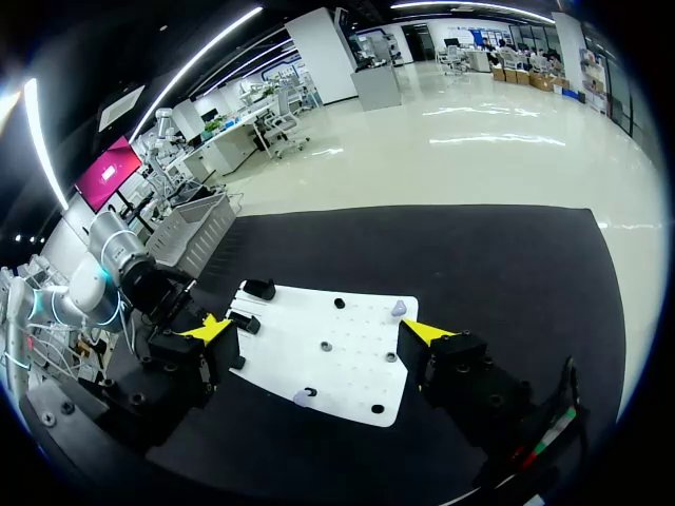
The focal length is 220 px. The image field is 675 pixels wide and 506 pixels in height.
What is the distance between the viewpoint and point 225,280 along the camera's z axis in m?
0.419

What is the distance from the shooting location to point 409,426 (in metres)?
0.160

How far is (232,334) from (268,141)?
3.918 metres

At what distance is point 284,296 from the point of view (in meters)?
0.331

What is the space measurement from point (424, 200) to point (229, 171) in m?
3.308

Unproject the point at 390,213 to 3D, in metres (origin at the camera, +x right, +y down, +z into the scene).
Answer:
(0.114, -0.057, 0.373)

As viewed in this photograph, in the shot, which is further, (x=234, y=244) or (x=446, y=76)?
(x=446, y=76)

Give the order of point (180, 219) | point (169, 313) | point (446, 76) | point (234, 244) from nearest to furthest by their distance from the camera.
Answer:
point (169, 313) → point (234, 244) → point (180, 219) → point (446, 76)

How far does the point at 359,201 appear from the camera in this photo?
1.724 m

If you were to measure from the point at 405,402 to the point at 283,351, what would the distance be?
0.167 m

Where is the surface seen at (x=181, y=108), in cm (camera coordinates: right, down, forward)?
(-388.3, -375.9, 426.0)

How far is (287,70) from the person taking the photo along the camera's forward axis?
14.541 ft

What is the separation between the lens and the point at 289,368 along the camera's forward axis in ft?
0.821

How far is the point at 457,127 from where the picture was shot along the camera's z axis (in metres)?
2.004

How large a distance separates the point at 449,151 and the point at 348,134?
1.473 m

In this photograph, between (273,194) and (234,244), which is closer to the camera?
(234,244)

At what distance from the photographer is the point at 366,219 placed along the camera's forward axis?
385mm

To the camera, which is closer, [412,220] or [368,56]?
[412,220]

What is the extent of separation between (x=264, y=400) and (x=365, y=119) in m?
3.570

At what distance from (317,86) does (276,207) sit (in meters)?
3.770

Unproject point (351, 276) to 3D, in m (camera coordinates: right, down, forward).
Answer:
(0.038, 0.044, 0.317)

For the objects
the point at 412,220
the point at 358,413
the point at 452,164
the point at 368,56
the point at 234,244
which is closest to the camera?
the point at 358,413

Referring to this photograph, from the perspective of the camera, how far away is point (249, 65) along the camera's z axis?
434.1 cm
